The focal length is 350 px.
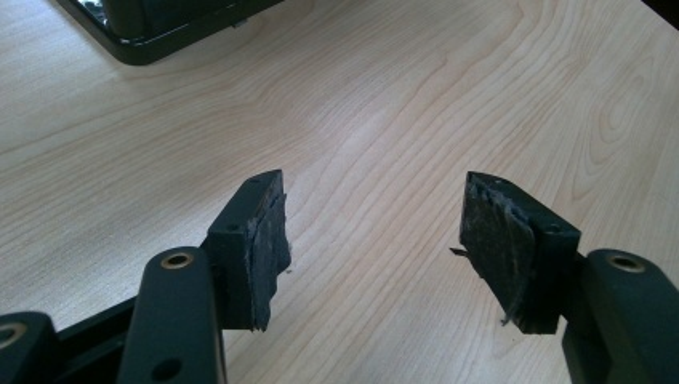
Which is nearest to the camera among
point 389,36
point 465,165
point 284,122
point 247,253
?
point 247,253

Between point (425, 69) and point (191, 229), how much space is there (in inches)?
7.25

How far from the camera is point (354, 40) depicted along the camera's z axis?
23.2 centimetres

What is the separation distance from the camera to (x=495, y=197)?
8.8 cm

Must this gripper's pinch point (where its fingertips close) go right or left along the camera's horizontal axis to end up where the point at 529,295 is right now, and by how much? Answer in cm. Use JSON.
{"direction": "right", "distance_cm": 3.2}

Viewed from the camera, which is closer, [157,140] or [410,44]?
[157,140]

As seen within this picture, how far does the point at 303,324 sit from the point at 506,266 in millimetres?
93

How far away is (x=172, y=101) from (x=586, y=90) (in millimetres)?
320

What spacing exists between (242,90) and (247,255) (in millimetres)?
138

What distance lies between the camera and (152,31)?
0.564 feet

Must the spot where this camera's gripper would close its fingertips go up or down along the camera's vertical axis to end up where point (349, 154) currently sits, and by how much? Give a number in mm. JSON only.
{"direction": "up", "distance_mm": 23}

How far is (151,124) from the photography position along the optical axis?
165mm

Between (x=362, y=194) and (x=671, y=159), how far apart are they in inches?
11.23

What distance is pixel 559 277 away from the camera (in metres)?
0.073

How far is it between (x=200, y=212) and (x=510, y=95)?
0.755 ft

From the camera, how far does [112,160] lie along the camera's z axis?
0.501 feet

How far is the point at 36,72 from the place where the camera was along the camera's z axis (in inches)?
6.24

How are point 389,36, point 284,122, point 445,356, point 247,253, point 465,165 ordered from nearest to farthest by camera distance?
point 247,253
point 445,356
point 284,122
point 465,165
point 389,36

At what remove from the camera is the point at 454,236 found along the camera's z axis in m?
0.190

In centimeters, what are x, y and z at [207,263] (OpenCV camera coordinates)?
(-2.6, 1.4, 6.9)

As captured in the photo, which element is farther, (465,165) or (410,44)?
(410,44)

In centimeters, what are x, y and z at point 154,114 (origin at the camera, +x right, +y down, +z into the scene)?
(-9.0, -3.8, 16.8)

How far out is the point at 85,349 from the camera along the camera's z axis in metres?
0.062

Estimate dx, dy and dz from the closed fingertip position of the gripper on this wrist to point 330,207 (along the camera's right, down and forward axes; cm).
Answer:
(-1.4, 0.6, 6.3)

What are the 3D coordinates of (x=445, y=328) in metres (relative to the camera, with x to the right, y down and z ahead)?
(0.051, 0.066, 0.166)

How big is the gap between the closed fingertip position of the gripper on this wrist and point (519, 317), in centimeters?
5.3
